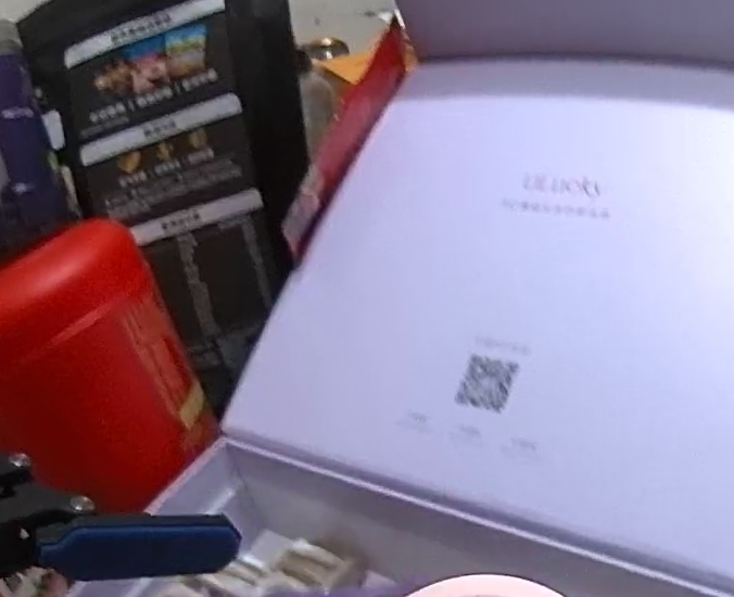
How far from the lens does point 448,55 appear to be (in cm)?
34.1

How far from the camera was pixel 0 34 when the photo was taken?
0.904 ft

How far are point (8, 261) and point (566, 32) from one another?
0.899 feet

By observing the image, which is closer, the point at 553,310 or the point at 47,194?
the point at 553,310

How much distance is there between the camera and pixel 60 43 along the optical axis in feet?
1.00

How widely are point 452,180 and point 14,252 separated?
0.20 meters

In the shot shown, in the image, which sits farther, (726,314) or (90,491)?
(90,491)

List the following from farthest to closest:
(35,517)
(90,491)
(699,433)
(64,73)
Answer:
1. (64,73)
2. (90,491)
3. (699,433)
4. (35,517)

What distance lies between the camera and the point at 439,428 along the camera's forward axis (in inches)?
8.93

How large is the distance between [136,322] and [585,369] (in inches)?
6.90

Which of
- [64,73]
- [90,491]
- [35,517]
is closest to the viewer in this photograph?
[35,517]

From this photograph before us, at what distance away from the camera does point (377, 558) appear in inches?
9.87

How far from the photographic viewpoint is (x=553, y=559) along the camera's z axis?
0.19 m

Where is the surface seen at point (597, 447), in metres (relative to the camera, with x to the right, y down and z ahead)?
(0.072, 0.045, 0.196)

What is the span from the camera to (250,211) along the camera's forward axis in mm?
329

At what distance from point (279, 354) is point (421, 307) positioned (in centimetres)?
6.6

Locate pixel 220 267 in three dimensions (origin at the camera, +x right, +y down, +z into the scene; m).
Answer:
(-0.073, -0.018, 0.334)

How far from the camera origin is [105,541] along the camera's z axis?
15.9 cm

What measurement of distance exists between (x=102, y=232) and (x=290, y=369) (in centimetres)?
10.0

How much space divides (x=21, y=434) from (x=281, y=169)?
168 mm

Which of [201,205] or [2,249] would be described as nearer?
[2,249]

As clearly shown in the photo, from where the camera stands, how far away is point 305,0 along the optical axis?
602 millimetres

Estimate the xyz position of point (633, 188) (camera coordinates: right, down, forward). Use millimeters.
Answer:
(99, -46, 242)
